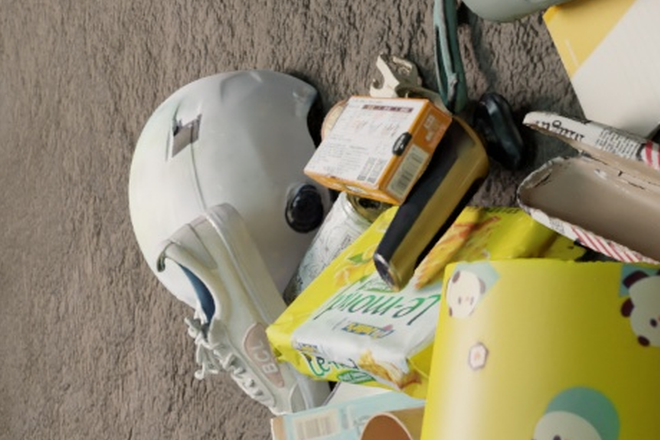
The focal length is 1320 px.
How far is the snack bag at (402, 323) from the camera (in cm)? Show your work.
Edges: (319, 379), (510, 206)
Real span ~ 19.0 cm
Apparent span = sqrt((510 - 319)**2 + (379 - 206)**2) = 258 px
Distance = focal length * real span / apparent span = 1320 * 19.0 / 258 = 97.2 cm
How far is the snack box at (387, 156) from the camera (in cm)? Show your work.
Edges: (411, 98), (358, 196)
Real span ~ 8.5 cm
Apparent span = sqrt((411 - 358)**2 + (196 - 98)**2) = 111 px
Distance = focal length * real span / apparent span = 1320 * 8.5 / 111 = 101.1 cm
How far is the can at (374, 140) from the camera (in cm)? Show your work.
Edges: (309, 171), (425, 103)
Real span ~ 11.2 cm
Apparent span = sqrt((425 - 309)**2 + (171 - 103)**2) = 134 px
Distance = focal length * real span / apparent span = 1320 * 11.2 / 134 = 110.3 cm
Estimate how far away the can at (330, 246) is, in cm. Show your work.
Edges: (381, 202), (286, 297)
Real span ~ 11.7 cm
Apparent span = sqrt((381 - 286)**2 + (297 - 202)**2) = 134 px
Distance = focal length * real span / apparent span = 1320 * 11.7 / 134 = 115.3 cm
